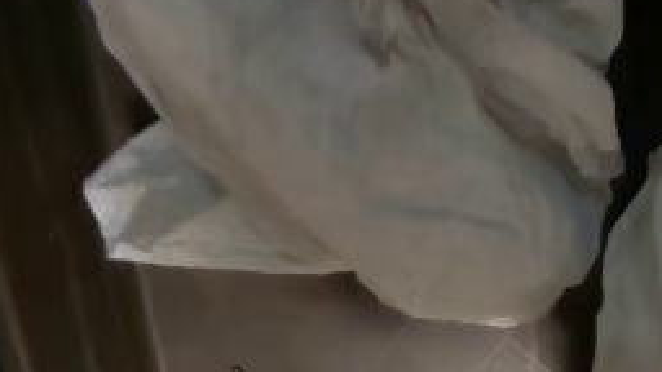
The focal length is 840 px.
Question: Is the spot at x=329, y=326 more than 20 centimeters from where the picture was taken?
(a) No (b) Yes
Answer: a

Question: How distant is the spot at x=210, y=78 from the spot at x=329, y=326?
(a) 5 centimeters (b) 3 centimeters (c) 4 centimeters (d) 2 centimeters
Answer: a

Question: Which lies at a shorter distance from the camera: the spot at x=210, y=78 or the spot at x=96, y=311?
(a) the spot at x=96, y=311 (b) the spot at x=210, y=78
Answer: b

